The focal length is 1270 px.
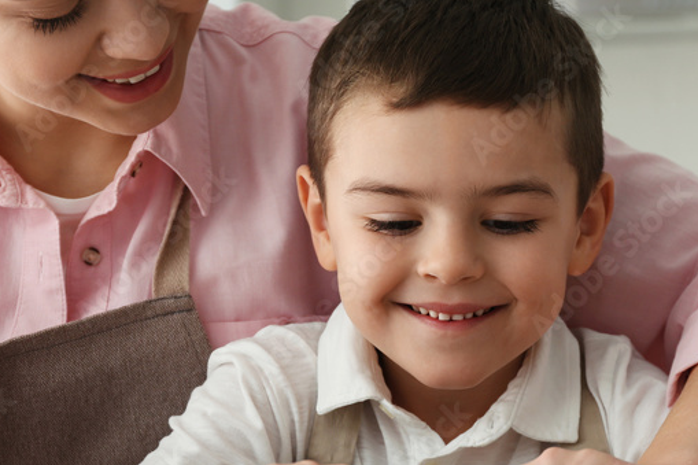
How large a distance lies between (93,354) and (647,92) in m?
2.08

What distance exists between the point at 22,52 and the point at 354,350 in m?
0.36

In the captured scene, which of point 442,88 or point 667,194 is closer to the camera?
point 442,88

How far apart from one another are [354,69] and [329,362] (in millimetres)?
245

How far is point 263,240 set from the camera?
3.91 ft

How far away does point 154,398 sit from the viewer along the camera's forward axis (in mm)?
1164

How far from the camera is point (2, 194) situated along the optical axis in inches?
46.0

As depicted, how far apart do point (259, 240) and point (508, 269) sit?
0.31 m

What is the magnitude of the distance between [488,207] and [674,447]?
23 cm

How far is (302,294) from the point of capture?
122 centimetres

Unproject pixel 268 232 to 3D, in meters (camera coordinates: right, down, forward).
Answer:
(-0.08, 0.00, 1.20)

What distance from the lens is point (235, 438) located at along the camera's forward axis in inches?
40.8

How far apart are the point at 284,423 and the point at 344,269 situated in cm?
15

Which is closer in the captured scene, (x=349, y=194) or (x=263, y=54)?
(x=349, y=194)

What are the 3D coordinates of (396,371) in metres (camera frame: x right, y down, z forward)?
(0.04, 0.12, 1.10)

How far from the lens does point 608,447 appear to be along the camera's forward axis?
3.47 feet

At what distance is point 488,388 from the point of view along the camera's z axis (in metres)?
1.11

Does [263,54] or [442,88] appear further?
[263,54]

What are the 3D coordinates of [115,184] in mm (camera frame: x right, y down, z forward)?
(-210, -43, 1172)

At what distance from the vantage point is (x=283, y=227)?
47.1 inches

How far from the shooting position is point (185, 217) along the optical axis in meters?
1.20
